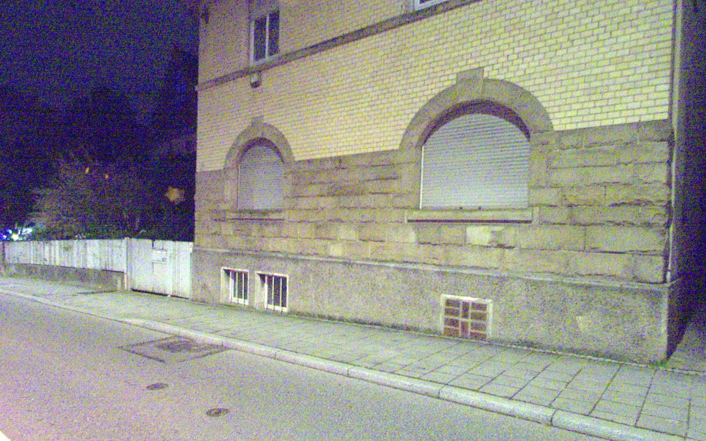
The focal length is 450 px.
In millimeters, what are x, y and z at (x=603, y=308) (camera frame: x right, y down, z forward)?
(2892, 990, 5405)

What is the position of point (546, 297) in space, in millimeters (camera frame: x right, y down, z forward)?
(2399, 940, 5784)

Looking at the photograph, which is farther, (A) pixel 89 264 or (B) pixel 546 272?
(A) pixel 89 264

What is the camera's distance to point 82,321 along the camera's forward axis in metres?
8.46

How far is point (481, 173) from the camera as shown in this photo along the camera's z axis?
6.65m

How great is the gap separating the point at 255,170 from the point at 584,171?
6.39 metres

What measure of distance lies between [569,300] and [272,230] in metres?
5.46

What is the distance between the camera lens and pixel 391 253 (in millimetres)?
7305

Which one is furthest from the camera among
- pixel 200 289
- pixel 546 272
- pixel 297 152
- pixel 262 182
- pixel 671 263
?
pixel 200 289

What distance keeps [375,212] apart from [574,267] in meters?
3.04

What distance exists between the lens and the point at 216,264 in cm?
1015

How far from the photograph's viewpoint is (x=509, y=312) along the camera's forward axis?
19.8 ft

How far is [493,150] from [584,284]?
215 cm

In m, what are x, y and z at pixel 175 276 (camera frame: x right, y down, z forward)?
(-4.54, 1.40, 11.33)

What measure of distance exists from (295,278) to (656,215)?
18.6ft

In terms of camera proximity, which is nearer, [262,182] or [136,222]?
[262,182]

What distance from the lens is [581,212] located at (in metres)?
5.65

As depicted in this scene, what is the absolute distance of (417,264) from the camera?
6.91 meters

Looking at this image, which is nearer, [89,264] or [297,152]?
[297,152]

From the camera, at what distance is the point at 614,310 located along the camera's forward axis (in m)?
5.35

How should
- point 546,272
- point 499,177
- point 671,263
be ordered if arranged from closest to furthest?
1. point 671,263
2. point 546,272
3. point 499,177

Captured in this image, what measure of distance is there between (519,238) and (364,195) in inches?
102

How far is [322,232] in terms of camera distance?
8.15 m
